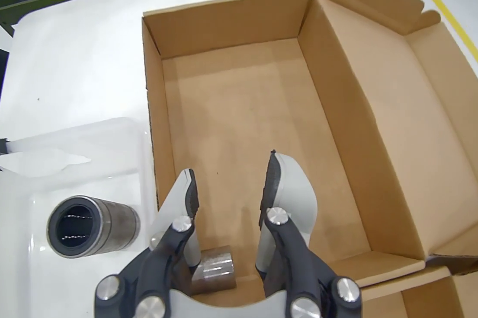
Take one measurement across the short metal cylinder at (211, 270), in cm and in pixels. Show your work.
True size ≈ 3.7 cm
Edge pixels: (209, 250), (214, 291)
Size in the image = √((214 − 209)² + (291 − 250)²) = 41 px
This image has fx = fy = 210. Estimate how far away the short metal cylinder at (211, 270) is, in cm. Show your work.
Distance from the camera = focal length × true size ÷ size in the image = 210 × 3.7 ÷ 41 = 19.0 cm
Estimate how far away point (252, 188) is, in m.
0.237
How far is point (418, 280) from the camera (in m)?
0.151
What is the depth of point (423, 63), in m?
0.298
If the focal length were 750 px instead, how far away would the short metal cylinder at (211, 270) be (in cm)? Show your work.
Distance from the camera = focal length × true size ÷ size in the image = 750 × 3.7 ÷ 41 = 67.7 cm
